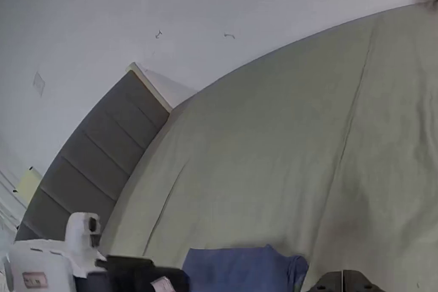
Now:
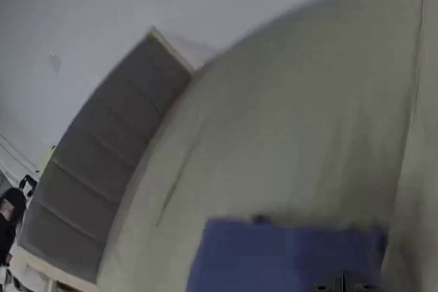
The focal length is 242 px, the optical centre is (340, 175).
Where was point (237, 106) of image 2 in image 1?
[210, 154]
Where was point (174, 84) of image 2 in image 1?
[154, 120]
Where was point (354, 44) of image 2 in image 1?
[305, 104]
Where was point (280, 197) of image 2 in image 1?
[243, 233]
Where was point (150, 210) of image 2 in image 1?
[136, 241]
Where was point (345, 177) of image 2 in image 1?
[288, 219]
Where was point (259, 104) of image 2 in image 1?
[229, 154]
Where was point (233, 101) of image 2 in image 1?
[207, 148]
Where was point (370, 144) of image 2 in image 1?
[306, 194]
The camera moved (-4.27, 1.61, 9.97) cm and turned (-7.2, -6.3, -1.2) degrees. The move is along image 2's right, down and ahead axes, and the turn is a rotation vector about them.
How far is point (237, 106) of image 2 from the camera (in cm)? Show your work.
Match in image 1: (210, 154)
Lens distortion: too large to triangulate
Depth: about 47.2 cm
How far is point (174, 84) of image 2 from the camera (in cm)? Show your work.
Match in image 1: (154, 120)
Lens distortion: too large to triangulate
Depth: about 97.3 cm
